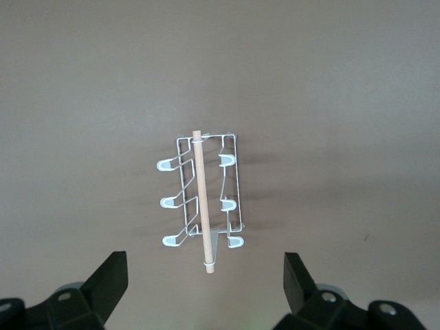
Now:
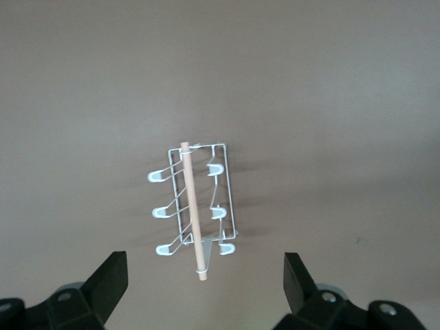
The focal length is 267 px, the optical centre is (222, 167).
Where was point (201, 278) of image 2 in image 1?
[208, 271]
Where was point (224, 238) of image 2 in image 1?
[230, 230]
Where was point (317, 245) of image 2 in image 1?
[324, 241]
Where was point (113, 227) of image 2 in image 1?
[117, 216]
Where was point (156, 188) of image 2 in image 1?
[163, 177]
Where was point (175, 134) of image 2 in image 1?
[184, 122]
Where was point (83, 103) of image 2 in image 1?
[90, 87]
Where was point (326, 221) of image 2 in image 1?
[334, 217]
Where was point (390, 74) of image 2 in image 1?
[409, 68]
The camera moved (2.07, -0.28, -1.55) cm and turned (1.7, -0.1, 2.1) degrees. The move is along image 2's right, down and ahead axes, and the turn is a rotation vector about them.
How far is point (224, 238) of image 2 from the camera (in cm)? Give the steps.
In image 1: (230, 230)
Lens distortion: small
Without the rotation = (230, 230) rotated by (-1.7, 0.1, -2.1) degrees = (233, 238)
Parallax in x = 233 - 224 = 9 px, too small to triangulate
Depth by eye ≈ 64.5 cm
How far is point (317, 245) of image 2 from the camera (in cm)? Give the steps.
In image 1: (324, 241)
Lens distortion: small
Without the rotation = (324, 241) rotated by (-1.7, 0.1, -2.1) degrees = (328, 246)
Parallax in x = 328 - 317 = 11 px
Pixels from centre = 328 - 222 = 106 px
Depth = (focal length · move right - pixels from centre · move ahead) / parallax = (267 · 2.07 - 106 · (-1.55)) / 11 = (552.69 - (-164.3)) / 11 = 716.99 / 11 = 65.2 cm
